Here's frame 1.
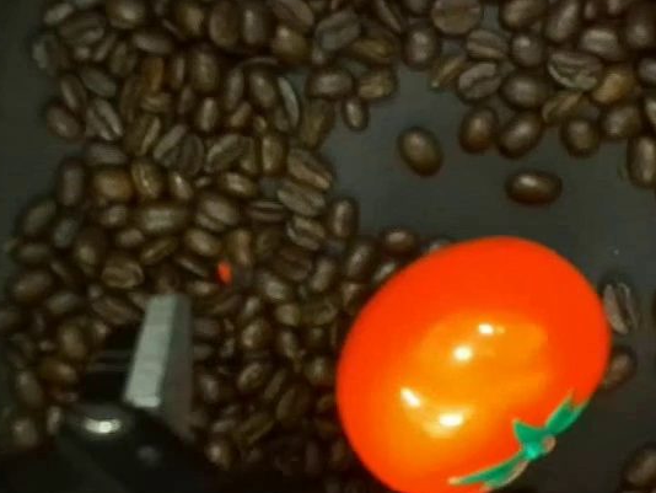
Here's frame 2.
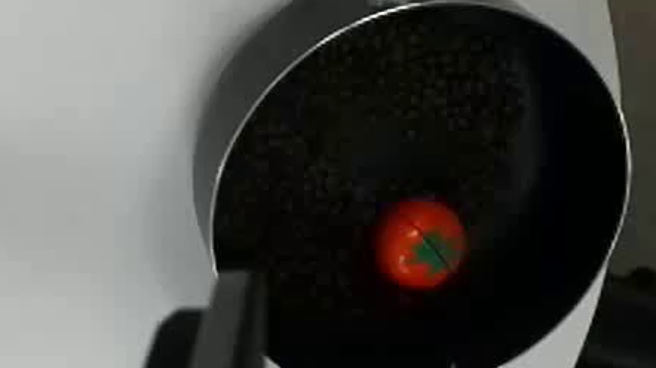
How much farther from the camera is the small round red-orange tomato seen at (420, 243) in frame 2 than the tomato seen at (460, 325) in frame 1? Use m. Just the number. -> 0.513
